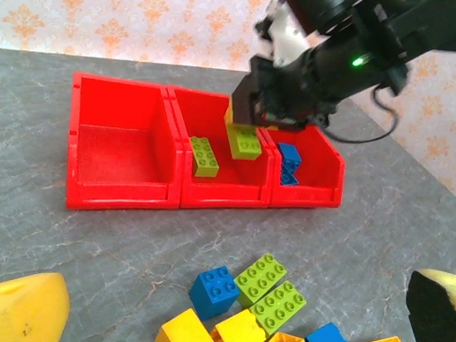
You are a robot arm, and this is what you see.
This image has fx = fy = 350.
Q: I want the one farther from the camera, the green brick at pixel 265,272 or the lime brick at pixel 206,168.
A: Between the lime brick at pixel 206,168 and the green brick at pixel 265,272, the one that lies farther from the camera is the lime brick.
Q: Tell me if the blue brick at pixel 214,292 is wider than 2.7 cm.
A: Yes
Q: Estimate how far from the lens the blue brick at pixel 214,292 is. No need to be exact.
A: The photo places the blue brick at pixel 214,292 at a depth of 32 cm.
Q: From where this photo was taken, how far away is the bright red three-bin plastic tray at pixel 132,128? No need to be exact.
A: Measured from the camera, the bright red three-bin plastic tray at pixel 132,128 is 51 cm away.
